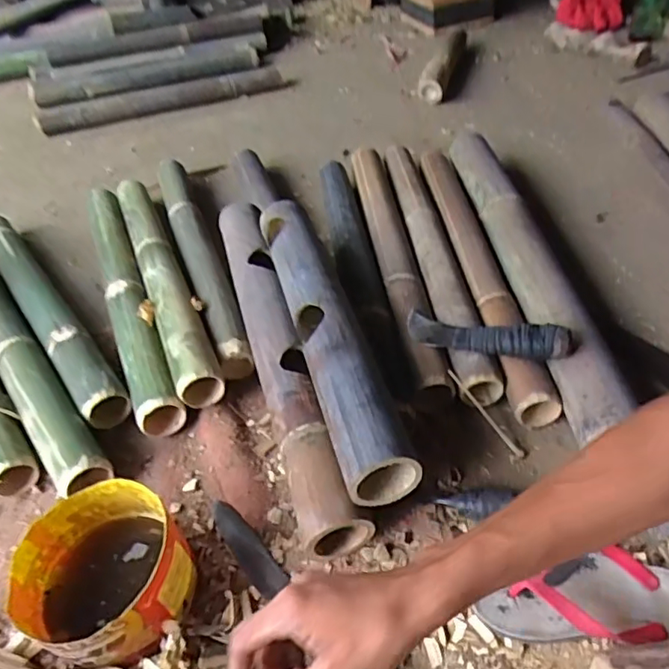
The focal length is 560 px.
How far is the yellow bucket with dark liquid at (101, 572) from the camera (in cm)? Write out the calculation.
Endpoints: (9, 572), (197, 572)
Actual size ≈ 18.6 cm
Apparent size = 197 - 9 = 188 px
Distance = focal length · actual size / apparent size = 560 · 18.6 / 188 = 55.4 cm
